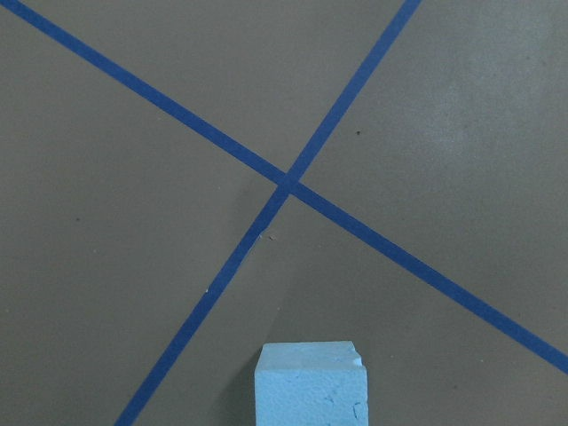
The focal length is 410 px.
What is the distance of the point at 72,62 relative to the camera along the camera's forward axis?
0.311 meters

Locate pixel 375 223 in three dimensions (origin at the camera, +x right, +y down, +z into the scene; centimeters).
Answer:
(6.3, 0.8, 28.4)

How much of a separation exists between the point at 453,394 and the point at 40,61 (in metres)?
0.383

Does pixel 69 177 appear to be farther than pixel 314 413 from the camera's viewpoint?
Yes

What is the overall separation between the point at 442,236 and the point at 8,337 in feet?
1.029

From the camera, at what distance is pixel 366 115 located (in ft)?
0.958

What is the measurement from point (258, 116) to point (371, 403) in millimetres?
212

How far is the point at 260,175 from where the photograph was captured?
0.292 metres

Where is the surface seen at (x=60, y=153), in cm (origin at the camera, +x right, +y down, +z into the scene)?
(-16.6, -4.3, 30.3)

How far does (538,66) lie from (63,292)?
0.373 meters

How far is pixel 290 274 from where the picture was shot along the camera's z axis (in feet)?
0.931

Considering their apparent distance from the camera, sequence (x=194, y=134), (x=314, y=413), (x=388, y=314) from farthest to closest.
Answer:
(x=194, y=134)
(x=388, y=314)
(x=314, y=413)

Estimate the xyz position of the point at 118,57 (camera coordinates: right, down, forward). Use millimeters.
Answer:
(-125, -116, 308)

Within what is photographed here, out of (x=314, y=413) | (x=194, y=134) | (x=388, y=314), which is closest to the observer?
(x=314, y=413)

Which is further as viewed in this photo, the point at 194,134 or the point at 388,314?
the point at 194,134

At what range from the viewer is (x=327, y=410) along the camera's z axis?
0.696ft

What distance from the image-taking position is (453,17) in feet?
0.964

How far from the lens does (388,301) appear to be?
27.8 cm

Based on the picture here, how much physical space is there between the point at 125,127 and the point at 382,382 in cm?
25.6

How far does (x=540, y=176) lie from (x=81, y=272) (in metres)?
0.327

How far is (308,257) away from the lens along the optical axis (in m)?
0.284

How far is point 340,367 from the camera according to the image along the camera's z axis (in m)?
0.220

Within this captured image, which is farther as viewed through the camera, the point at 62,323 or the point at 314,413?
the point at 62,323
